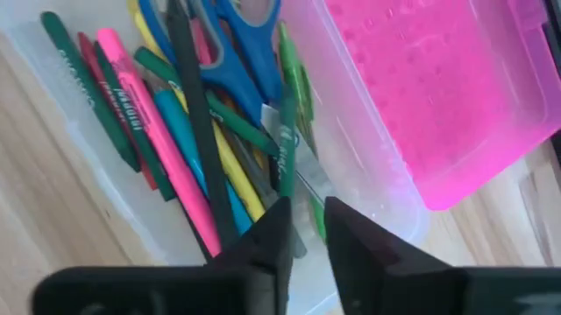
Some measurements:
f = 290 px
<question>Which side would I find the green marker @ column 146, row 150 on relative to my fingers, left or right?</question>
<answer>Left</answer>
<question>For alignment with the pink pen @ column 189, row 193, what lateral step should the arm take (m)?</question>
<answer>Left: 0.056 meters</answer>
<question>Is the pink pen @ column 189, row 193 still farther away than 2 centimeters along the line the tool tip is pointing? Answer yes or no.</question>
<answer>Yes</answer>
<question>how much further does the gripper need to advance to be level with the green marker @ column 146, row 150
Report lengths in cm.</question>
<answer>3.5 centimeters</answer>
